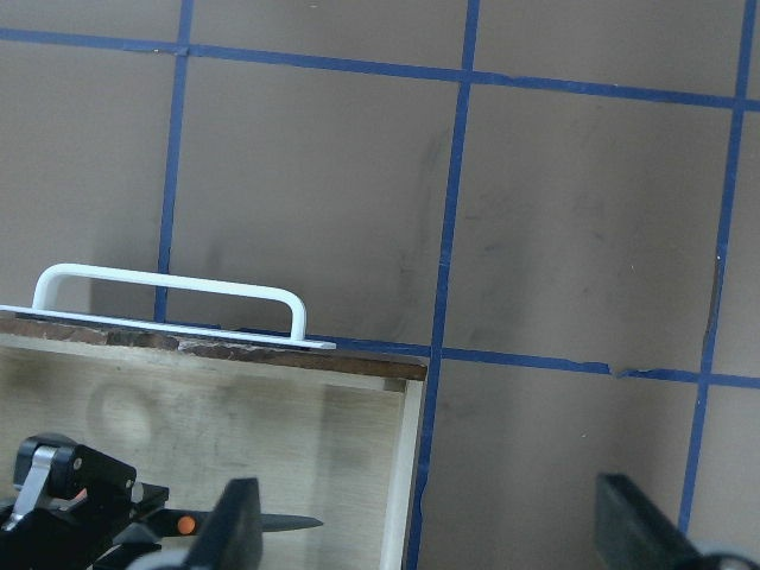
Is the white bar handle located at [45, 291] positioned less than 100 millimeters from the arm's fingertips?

Nope.

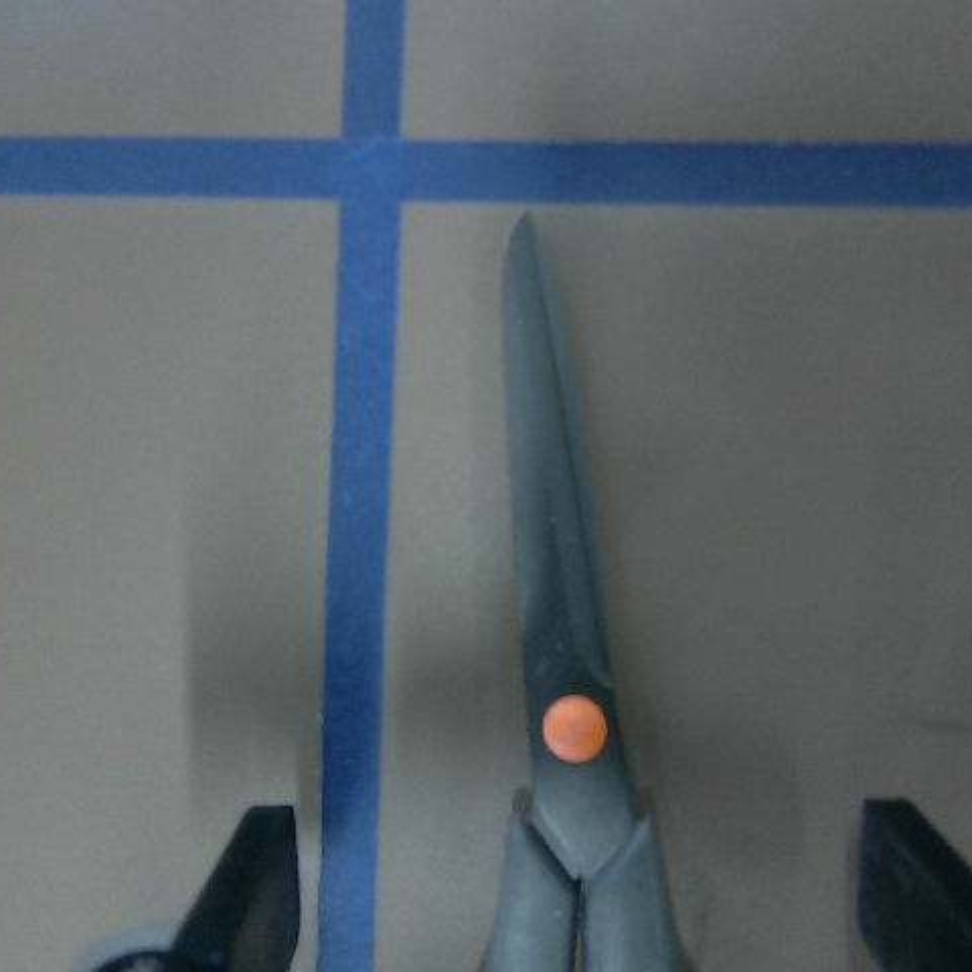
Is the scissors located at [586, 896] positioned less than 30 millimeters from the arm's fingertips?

Yep.

